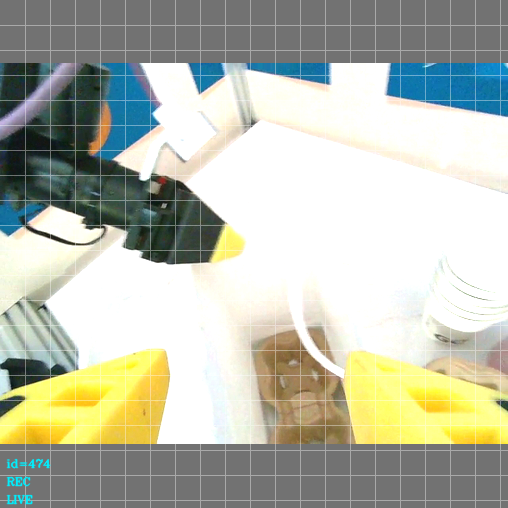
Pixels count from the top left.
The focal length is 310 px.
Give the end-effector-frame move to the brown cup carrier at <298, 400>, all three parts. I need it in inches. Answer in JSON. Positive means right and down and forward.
{"right_in": 2.1, "down_in": 10.3, "forward_in": 7.6}
